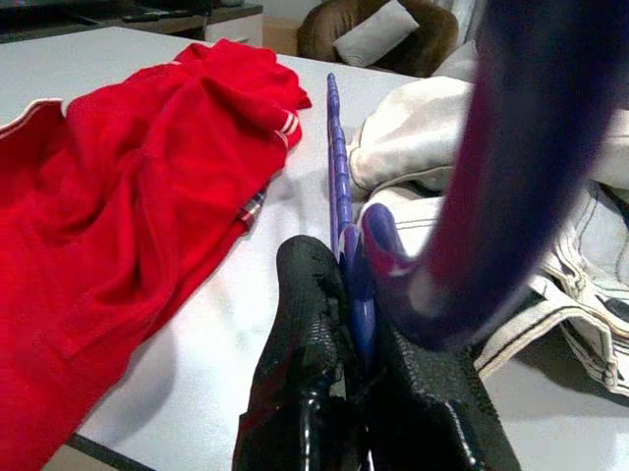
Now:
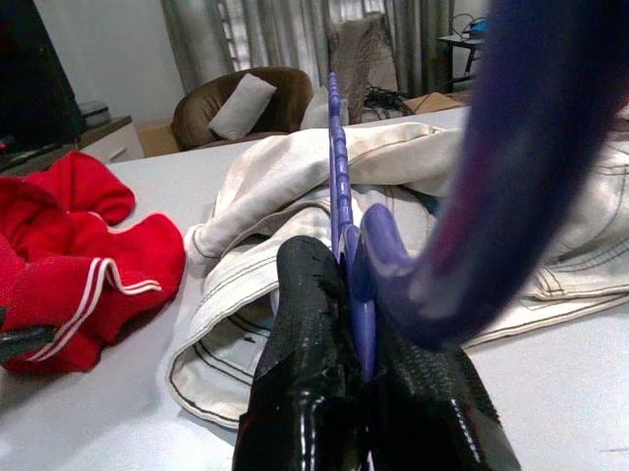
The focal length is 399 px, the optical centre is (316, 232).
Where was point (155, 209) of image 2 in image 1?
hidden
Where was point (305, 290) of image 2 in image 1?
on the gripper
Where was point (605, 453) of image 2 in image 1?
out of view
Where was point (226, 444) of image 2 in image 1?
hidden
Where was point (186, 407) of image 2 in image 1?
hidden
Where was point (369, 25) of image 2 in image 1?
out of view
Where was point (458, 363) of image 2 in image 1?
on the gripper
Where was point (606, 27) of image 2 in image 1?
on the gripper
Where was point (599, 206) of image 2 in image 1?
out of view
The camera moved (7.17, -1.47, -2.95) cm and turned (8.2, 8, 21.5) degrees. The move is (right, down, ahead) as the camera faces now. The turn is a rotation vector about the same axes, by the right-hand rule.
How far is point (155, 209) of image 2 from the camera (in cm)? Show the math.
Same point in image 1: hidden, so can't triangulate
Depth by eye ≈ 52.5 cm
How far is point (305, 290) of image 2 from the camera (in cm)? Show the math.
Same point in image 1: it moves with the camera, so can't triangulate
Depth by eye ≈ 7.3 cm
